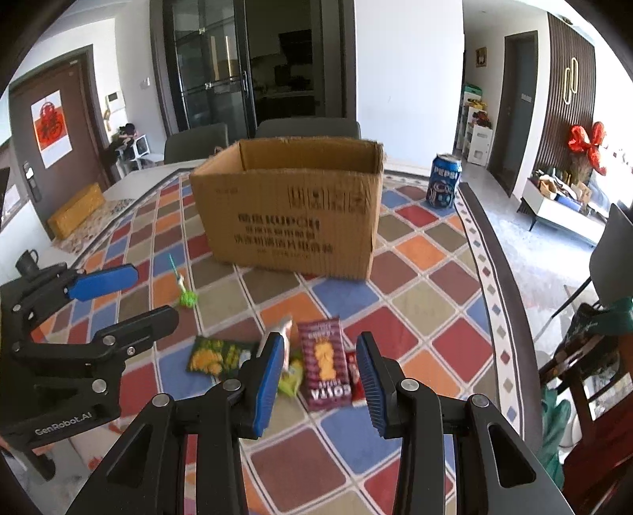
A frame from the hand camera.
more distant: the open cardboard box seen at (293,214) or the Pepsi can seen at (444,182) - the Pepsi can
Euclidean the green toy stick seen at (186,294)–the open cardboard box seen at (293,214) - 177 mm
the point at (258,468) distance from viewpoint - 152 mm
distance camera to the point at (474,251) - 356 mm
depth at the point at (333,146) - 338 mm
